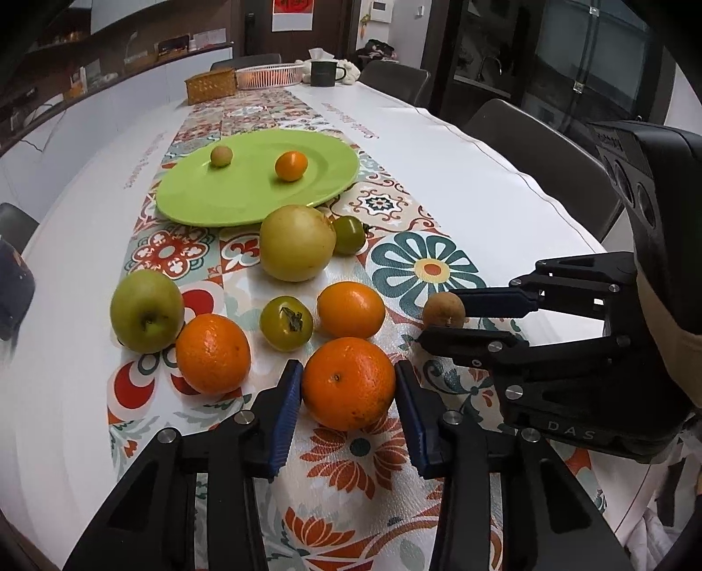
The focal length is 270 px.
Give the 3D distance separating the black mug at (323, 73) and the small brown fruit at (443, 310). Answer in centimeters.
Just about 89.5 centimeters.
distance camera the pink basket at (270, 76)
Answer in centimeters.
It's 63.5 centimeters away.
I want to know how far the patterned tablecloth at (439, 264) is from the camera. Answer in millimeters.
I'd say 202 millimeters.
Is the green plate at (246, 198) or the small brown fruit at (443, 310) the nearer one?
That's the small brown fruit.
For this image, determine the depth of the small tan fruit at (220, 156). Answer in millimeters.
I'd say 253 millimeters.
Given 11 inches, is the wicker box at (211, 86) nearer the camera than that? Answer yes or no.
No
